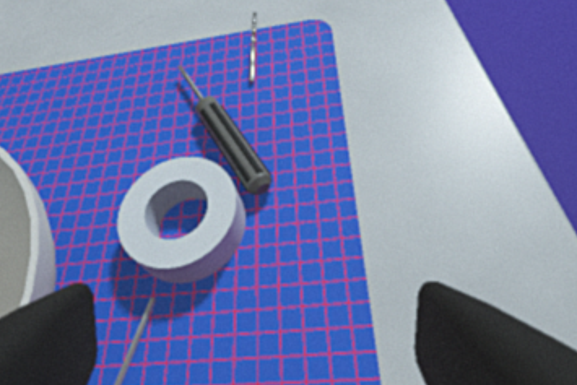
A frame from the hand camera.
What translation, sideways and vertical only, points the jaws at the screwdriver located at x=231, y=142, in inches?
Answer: Left 0.5in, up 0.2in.
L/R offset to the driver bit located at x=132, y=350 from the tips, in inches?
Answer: Left 2.1in.
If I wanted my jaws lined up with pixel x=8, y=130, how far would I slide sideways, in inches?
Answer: Left 6.3in.
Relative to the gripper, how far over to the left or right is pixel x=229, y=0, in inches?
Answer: Left 0.7in.
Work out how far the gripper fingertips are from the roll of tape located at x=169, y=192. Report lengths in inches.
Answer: Approx. 6.3in.
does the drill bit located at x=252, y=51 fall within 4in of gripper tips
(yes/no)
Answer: No.
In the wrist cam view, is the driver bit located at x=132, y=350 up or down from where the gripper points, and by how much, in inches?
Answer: Down 3.0in.
